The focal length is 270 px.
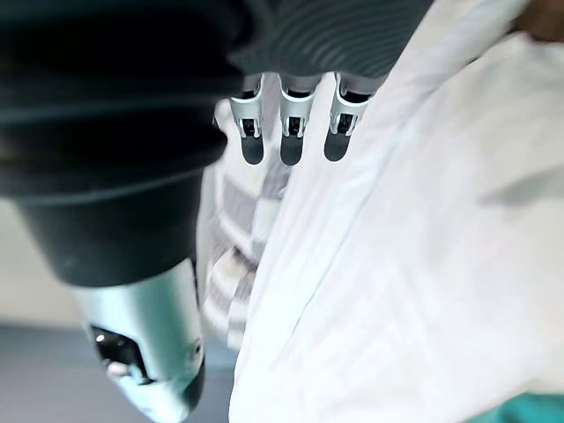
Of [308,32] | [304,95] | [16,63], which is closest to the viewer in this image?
[16,63]

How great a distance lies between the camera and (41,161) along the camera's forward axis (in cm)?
4.3

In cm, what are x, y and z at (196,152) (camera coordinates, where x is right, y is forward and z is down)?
(-1.7, 5.6, -1.5)

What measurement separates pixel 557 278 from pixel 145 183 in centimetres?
22.2

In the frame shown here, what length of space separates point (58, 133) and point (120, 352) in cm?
5.6

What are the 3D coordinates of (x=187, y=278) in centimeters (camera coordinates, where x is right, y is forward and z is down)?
(-2.4, 7.3, 1.6)

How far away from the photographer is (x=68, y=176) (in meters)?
0.04

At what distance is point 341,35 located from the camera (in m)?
0.06

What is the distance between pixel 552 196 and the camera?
15.7cm

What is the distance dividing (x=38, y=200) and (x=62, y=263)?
0.02 meters

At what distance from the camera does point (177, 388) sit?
0.274ft

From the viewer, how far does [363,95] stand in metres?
0.12

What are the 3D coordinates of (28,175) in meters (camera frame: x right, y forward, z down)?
(-0.041, 0.044, -0.008)

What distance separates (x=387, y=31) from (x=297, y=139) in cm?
11.0

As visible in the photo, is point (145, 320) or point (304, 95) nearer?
point (145, 320)

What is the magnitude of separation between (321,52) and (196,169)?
42mm

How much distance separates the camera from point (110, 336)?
0.07 metres

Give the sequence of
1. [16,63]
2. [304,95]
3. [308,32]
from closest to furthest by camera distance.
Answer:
1. [16,63]
2. [308,32]
3. [304,95]

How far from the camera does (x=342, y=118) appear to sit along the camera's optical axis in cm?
13.6

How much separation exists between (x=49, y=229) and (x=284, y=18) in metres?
0.06

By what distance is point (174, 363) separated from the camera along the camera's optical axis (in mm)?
78

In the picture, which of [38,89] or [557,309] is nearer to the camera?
[38,89]

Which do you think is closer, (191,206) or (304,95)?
(191,206)
